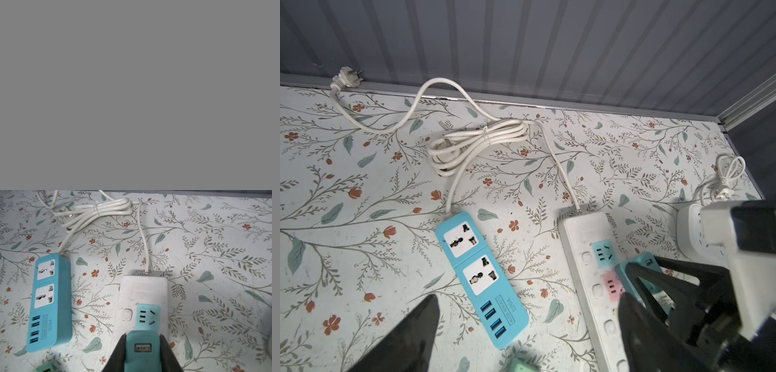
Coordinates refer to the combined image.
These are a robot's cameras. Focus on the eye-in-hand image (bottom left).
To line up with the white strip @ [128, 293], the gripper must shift left.
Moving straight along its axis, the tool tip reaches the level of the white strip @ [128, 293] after 3.1 inches.
